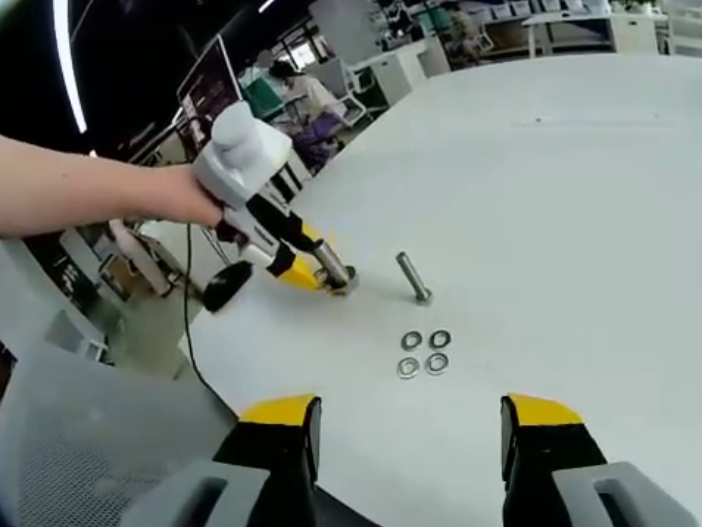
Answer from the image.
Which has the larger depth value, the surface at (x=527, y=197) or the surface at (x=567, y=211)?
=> The surface at (x=527, y=197), it's more distant.
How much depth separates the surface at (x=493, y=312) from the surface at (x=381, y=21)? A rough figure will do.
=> The surface at (x=381, y=21) sits 315 cm further back.
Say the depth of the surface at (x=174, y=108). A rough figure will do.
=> The surface at (x=174, y=108) sits about 406 cm away.
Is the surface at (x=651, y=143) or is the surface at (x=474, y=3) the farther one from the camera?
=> The surface at (x=474, y=3), by depth.
